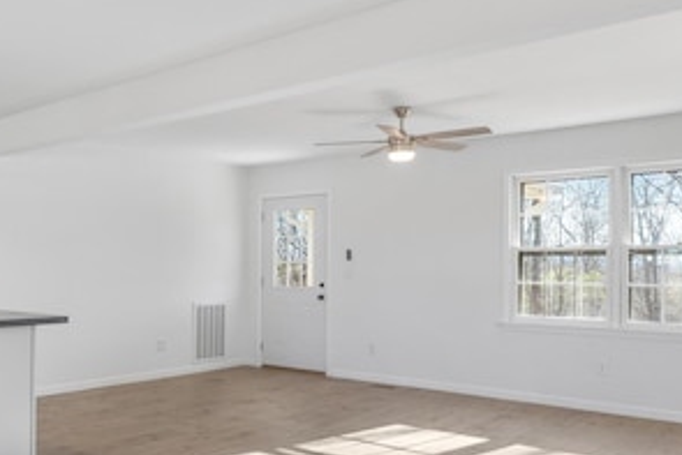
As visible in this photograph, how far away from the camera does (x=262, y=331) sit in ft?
28.6

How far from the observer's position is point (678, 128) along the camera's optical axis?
6.43 meters

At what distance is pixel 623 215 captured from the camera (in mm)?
6637

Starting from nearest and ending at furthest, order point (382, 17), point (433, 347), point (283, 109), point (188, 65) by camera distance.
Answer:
point (382, 17), point (188, 65), point (283, 109), point (433, 347)

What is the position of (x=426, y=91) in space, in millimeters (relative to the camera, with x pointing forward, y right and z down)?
(5268, 543, -931)

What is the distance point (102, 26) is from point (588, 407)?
512 cm

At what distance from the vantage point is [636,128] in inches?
259

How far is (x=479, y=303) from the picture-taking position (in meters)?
7.14

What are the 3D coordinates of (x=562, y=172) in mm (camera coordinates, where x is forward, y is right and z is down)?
(6899, 1886, -457)

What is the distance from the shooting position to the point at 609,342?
21.5 feet

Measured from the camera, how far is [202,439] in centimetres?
477

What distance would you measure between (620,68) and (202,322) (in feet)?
16.6

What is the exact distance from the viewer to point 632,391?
6.43 m

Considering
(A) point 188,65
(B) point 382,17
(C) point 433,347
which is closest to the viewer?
(B) point 382,17

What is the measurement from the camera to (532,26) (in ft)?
11.0

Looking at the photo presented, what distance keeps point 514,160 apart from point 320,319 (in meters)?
2.71

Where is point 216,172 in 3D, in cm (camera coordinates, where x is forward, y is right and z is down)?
(851, -154, -66)

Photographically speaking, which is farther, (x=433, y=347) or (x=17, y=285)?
(x=433, y=347)

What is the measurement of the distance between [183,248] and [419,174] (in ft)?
8.88

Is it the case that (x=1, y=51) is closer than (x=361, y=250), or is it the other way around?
(x=1, y=51)

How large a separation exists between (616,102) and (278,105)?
8.24 ft

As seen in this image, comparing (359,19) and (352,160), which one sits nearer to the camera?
(359,19)

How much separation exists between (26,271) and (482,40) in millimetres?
4740
